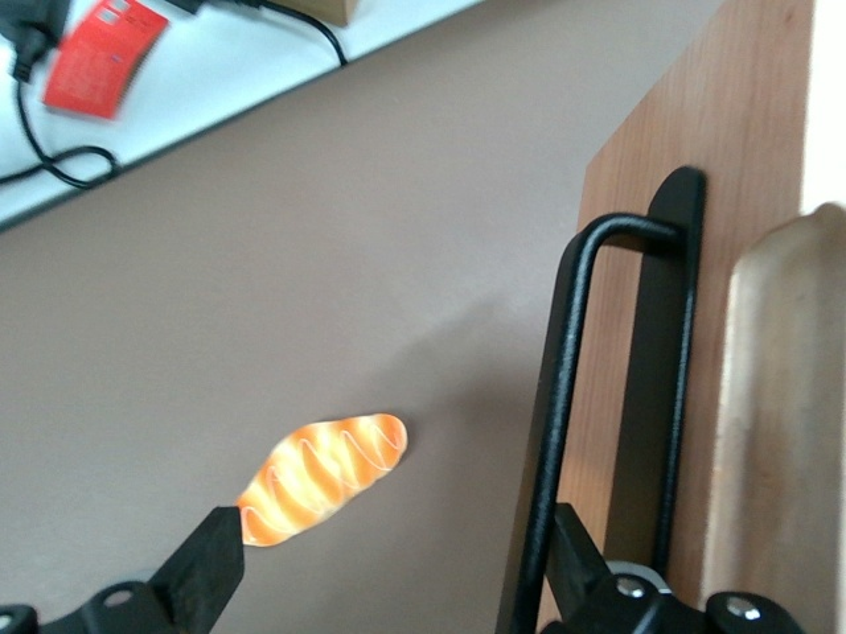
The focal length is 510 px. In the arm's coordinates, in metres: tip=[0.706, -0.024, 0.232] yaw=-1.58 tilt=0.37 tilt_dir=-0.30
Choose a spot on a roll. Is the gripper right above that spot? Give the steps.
Roll: at (324, 476)
Going straight down, the gripper lands at: (376, 448)
Gap right in the picture: about -0.038 m
Gap up in the picture: about -0.018 m
Picture right, in the arm's axes = (cos(yaw), sin(yaw)) = (cos(-1.58), sin(-1.58)) = (-0.009, -1.000)
Picture up, in the arm's axes = (-sin(yaw), cos(yaw)) = (1.000, -0.009)
Move = gap right * picture right + gap up * picture up = -0.038 * (-0.009, -1.000) + (-0.018) * (1.000, -0.009) = (-0.018, 0.038) m
Goal = tip + move = (0.706, -0.024) + (-0.018, 0.038) = (0.688, 0.014) m
Distance to move = sqrt((-0.018)^2 + 0.038^2) = 0.042 m
Lined up (within 0.02 m)? 0.042 >= 0.02, so no
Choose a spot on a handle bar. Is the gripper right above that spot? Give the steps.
Handle bar: at (569, 396)
Going straight down, the gripper lands at: (376, 448)
Gap right in the picture: about 0.047 m
Gap up in the picture: about 0.027 m
Picture right, in the arm's axes = (cos(yaw), sin(yaw)) = (cos(-1.58), sin(-1.58)) = (-0.009, -1.000)
Picture up, in the arm's axes = (-sin(yaw), cos(yaw)) = (1.000, -0.009)
Move = gap right * picture right + gap up * picture up = 0.047 * (-0.009, -1.000) + 0.027 * (1.000, -0.009) = (0.027, -0.047) m
Goal = tip + move = (0.706, -0.024) + (0.027, -0.047) = (0.733, -0.071) m
Distance to move = sqrt(0.027^2 + (-0.047)^2) = 0.054 m
Lined up (within 0.02 m)? 0.054 >= 0.02, so no
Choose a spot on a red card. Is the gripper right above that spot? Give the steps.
Red card: at (106, 53)
Going straight down, the gripper lands at: (376, 448)
Gap right in the picture: about -0.205 m
Gap up in the picture: about 0.292 m
Picture right, in the arm's axes = (cos(yaw), sin(yaw)) = (cos(-1.58), sin(-1.58)) = (-0.009, -1.000)
Picture up, in the arm's axes = (-sin(yaw), cos(yaw)) = (1.000, -0.009)
Move = gap right * picture right + gap up * picture up = -0.205 * (-0.009, -1.000) + 0.292 * (1.000, -0.009) = (0.294, 0.202) m
Goal = tip + move = (0.706, -0.024) + (0.294, 0.202) = (1.000, 0.178) m
Distance to move = sqrt(0.294^2 + 0.202^2) = 0.357 m
Lined up (within 0.02 m)? 0.357 >= 0.02, so no
